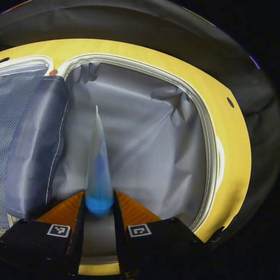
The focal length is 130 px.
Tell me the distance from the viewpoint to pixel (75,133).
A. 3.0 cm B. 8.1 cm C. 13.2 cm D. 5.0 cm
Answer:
C. 13.2 cm
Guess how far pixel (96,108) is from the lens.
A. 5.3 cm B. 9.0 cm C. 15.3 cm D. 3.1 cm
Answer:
C. 15.3 cm
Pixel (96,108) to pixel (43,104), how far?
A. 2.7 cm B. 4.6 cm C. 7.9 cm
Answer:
C. 7.9 cm
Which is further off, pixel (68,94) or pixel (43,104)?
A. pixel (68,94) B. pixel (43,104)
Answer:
A. pixel (68,94)
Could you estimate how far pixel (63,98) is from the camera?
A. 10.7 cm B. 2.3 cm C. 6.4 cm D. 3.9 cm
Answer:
A. 10.7 cm
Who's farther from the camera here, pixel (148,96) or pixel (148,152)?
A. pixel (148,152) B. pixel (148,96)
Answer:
B. pixel (148,96)
